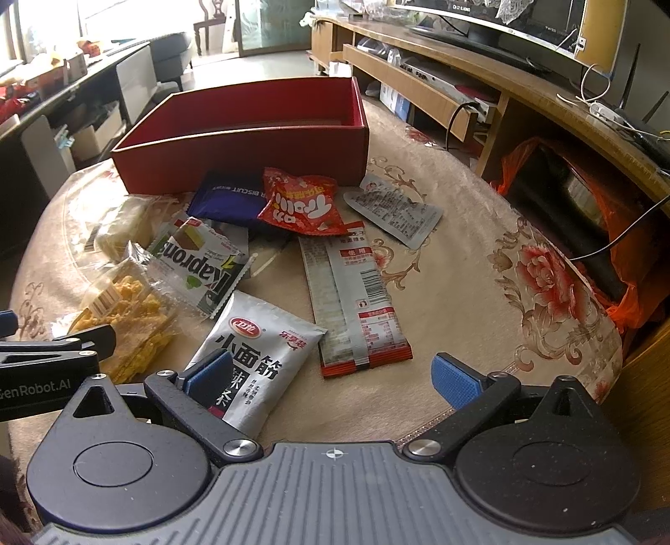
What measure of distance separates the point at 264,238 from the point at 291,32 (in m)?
2.797

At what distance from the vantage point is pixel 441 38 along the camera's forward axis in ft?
1.798

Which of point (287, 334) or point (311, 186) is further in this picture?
point (311, 186)

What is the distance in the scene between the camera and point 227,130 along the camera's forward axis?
0.397 meters

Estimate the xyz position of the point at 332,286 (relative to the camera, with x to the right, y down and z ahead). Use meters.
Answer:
(-0.002, 0.002, 0.230)

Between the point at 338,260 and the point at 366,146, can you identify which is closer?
the point at 338,260

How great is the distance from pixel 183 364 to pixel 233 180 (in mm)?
175

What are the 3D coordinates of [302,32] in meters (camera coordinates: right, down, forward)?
(-0.285, -2.202, 2.061)

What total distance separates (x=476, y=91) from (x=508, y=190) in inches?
7.44

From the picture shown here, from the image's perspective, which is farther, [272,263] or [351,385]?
[272,263]

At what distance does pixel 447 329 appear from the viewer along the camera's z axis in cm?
21.9

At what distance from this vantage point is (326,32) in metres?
1.092

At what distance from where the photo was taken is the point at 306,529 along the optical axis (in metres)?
0.037

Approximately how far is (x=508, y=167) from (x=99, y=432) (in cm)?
53.9

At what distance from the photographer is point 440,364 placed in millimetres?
115

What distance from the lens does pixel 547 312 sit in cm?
22.7

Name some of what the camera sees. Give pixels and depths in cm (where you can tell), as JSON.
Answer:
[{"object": "grey sachet", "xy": [394, 214], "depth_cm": 27.5}, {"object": "orange bag", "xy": [620, 260]}, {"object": "red open box", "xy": [243, 143], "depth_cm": 26.4}, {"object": "silver Chinese-lettered packet", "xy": [256, 348], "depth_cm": 18.7}, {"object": "wooden TV cabinet", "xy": [524, 97], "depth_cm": 30.7}, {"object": "blue biscuit pack", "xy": [230, 197], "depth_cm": 26.0}]

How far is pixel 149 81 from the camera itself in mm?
1057
